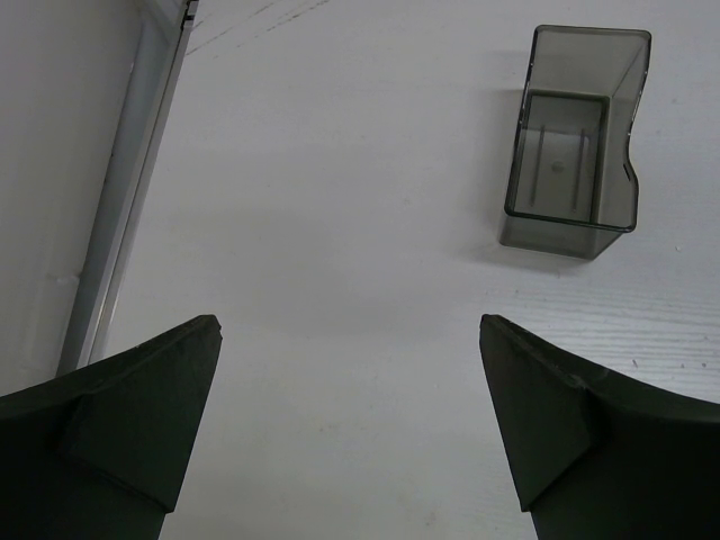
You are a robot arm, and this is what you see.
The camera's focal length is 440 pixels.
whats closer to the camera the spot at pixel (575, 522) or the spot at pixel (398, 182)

spot at pixel (575, 522)

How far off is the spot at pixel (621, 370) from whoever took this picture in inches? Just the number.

12.0

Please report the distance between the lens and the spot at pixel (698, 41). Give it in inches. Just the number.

14.7

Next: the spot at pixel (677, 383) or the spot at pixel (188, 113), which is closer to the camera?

spot at pixel (677, 383)

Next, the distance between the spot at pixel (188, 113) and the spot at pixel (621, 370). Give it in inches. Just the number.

17.4

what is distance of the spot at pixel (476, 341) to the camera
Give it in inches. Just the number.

12.8

